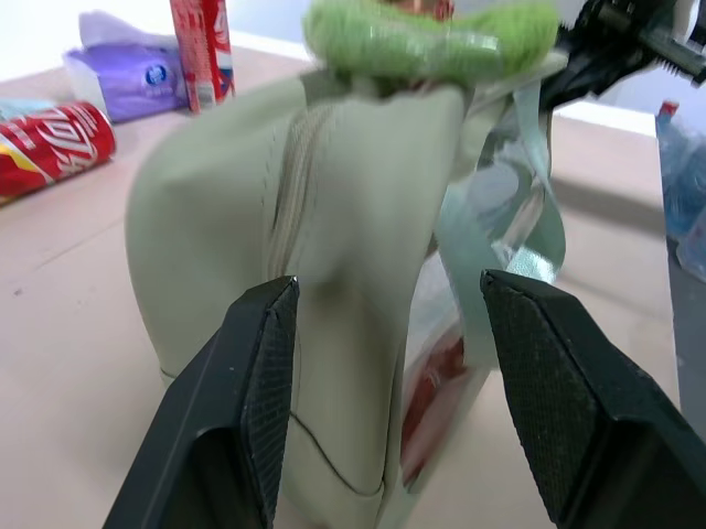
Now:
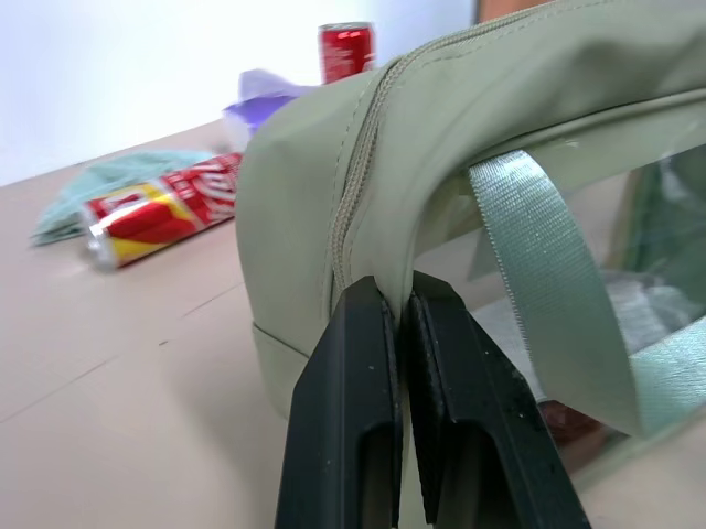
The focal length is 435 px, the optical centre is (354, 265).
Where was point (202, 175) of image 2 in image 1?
[46, 124]
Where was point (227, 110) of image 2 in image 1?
[69, 57]
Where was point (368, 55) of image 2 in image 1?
[221, 6]
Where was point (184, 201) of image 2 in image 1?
[28, 151]
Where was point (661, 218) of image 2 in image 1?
hidden
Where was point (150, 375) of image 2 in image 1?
[9, 321]
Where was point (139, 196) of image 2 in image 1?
out of view
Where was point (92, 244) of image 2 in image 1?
out of view
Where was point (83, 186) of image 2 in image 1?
out of view
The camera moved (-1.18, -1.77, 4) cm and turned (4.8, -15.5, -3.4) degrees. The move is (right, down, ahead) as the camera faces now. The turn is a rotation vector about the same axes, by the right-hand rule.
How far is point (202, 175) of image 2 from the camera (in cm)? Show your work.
In image 1: (46, 124)
Lens distortion: too large to triangulate
Estimated depth ≈ 35.4 cm
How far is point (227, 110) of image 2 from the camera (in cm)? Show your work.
In image 1: (69, 57)
Lens distortion: small
Corrected for the turn = (69, 57) rotated by (-4.8, 15.5, 3.4) degrees = (231, 111)
Shift in x = 231 − 227 = 4 px, too small to triangulate
Estimated depth ≈ 48.4 cm
